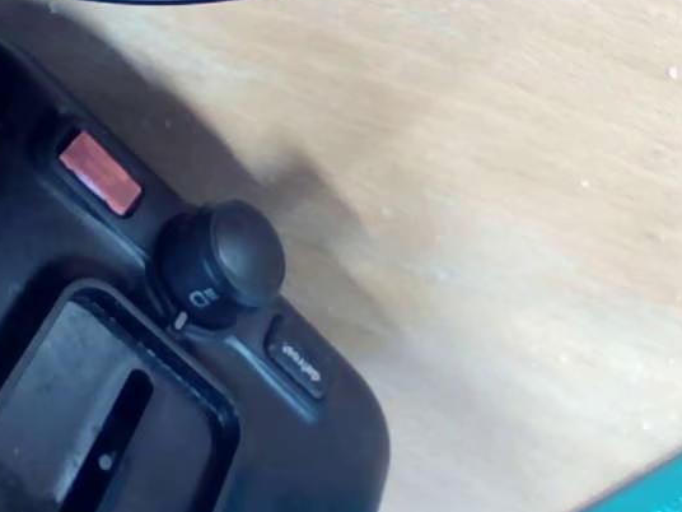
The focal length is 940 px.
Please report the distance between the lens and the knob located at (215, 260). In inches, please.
That's 11 in.

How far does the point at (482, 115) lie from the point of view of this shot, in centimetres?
It's roughly 30 cm from the lens.

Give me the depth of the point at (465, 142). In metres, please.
About 0.31 m from the camera.

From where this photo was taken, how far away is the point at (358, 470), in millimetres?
I'd say 327 mm.

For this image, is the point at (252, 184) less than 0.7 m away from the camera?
yes

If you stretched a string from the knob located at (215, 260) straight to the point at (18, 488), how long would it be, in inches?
~3 in

